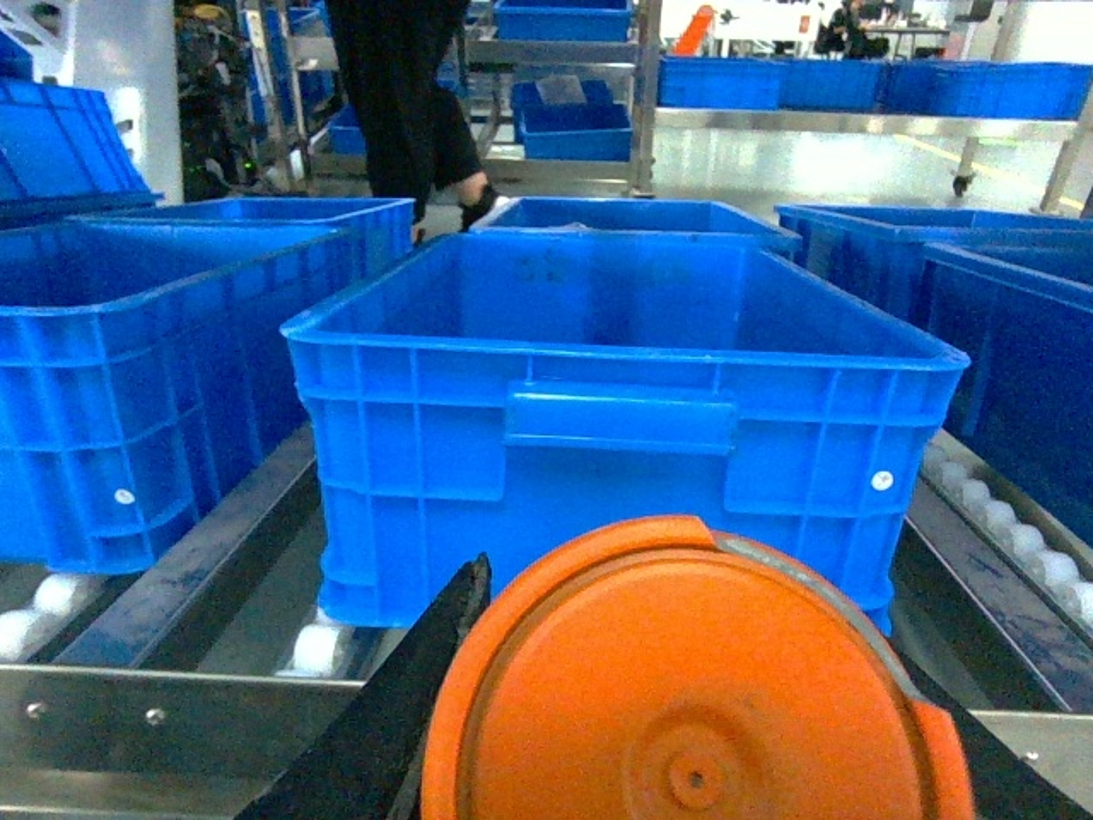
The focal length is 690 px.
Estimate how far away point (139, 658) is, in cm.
33.2
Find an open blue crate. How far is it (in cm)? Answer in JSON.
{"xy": [624, 410], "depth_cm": 30.4}
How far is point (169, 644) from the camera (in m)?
0.349
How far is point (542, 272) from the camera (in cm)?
70.3
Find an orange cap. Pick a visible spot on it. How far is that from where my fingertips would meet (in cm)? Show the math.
Where the fingertips would meet: pixel (620, 581), depth ≈ 10.1 cm
Orange cap: pixel (685, 684), depth ≈ 6.3 cm
Ahead = object depth - fingertip depth = 6.3 - 10.1 = -3.8 cm
Right of the fingertips ≈ 0.3 cm
Down from the fingertips ≈ 0.1 cm
Distance = sqrt(ahead^2 + right^2 + down^2) = sqrt((-3.8)^2 + 0.3^2 + 0.1^2) = 3.8 cm
